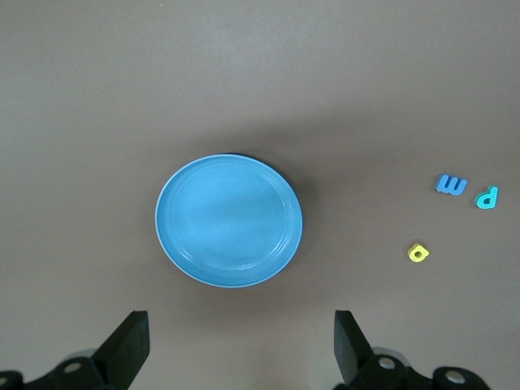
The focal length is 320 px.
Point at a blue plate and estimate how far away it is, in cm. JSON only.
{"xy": [228, 213], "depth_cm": 43.6}
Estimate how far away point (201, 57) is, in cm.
37.1
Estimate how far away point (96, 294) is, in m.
0.49
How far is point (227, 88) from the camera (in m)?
0.38
